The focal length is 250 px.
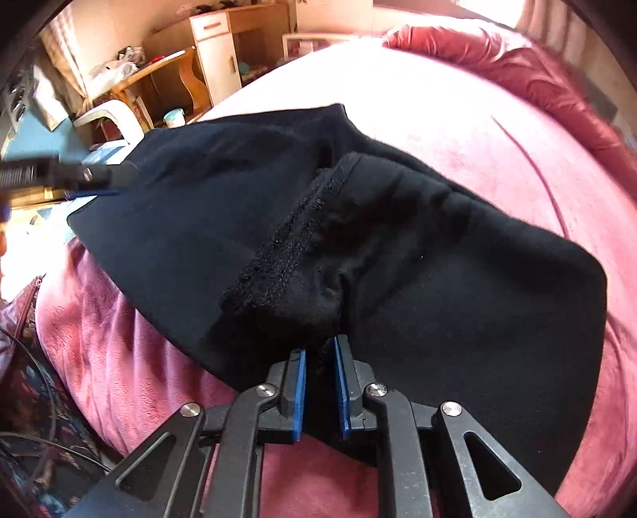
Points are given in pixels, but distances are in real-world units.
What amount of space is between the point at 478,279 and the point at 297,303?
0.10m

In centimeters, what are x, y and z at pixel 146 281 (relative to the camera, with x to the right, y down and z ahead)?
(-11.5, 0.2, 13.8)

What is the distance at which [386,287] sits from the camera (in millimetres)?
120

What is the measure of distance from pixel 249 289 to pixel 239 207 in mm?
89

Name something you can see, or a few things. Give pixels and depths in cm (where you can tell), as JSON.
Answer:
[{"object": "rumpled red duvet", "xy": [517, 67]}, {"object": "fuzzy hem", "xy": [287, 238], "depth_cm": 11.3}, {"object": "white chair", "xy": [116, 116]}]

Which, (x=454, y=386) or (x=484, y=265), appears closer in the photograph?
(x=454, y=386)

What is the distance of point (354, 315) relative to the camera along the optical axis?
0.12 metres

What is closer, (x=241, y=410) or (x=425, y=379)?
(x=241, y=410)

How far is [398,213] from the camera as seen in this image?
0.426ft

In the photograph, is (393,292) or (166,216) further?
(166,216)

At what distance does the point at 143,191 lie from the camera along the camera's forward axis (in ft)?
0.67

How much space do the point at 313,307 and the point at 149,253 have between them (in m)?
0.13

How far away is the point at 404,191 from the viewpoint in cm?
12.8

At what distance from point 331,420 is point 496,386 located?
8.7cm

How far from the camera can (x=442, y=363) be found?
10.2cm

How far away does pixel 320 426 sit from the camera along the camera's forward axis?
9.7cm

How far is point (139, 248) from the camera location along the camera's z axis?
0.511ft

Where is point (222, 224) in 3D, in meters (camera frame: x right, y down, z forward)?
(-0.066, -0.038, 0.161)
